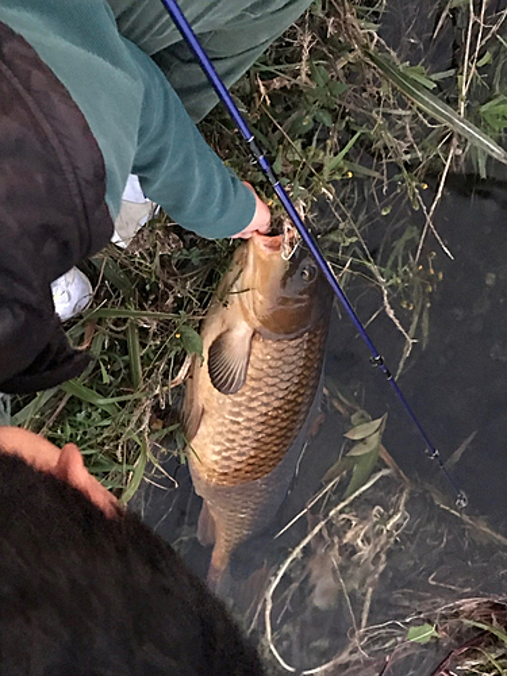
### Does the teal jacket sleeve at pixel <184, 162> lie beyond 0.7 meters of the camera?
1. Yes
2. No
1.

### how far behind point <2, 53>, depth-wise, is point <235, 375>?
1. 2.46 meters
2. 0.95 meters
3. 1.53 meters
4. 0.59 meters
4.

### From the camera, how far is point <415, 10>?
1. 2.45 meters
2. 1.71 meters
2.

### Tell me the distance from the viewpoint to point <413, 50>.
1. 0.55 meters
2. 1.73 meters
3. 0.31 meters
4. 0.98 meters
2.

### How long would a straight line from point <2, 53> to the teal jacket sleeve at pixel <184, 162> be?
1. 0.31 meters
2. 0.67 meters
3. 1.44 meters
1.

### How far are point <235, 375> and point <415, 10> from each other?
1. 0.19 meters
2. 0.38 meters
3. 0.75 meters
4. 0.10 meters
3.

